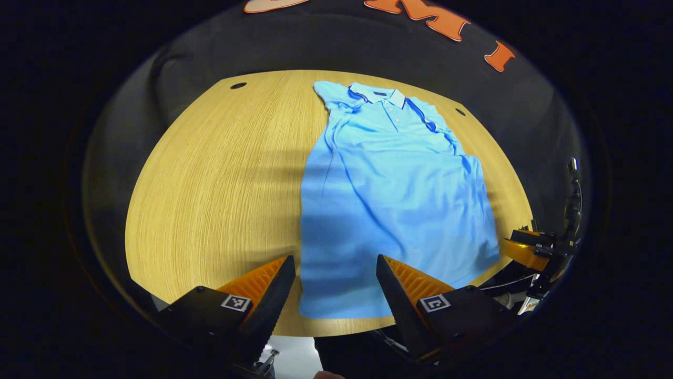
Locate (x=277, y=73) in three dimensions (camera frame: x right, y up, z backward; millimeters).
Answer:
(-208, 483, -431)

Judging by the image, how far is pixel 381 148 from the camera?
28.0 cm

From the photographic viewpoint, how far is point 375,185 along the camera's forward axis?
24.1cm

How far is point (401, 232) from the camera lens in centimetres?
20.9

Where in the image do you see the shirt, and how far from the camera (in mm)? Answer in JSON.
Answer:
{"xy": [388, 195], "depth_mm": 235}

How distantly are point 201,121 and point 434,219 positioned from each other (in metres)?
0.547

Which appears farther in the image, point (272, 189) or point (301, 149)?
point (301, 149)

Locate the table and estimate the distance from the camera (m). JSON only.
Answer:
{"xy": [210, 183], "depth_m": 0.218}

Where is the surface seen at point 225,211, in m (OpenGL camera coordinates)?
(-0.159, -0.031, -0.203)

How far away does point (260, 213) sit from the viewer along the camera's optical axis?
211 millimetres

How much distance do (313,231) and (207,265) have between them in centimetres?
16.7

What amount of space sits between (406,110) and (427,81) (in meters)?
0.363

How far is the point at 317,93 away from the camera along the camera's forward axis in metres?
0.352

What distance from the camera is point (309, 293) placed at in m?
0.167

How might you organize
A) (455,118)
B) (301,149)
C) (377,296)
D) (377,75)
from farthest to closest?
(377,75)
(455,118)
(301,149)
(377,296)

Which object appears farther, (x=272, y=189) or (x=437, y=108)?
(x=437, y=108)

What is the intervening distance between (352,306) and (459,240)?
0.200m

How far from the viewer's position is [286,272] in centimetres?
12.5

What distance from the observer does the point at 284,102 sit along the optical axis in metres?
0.333
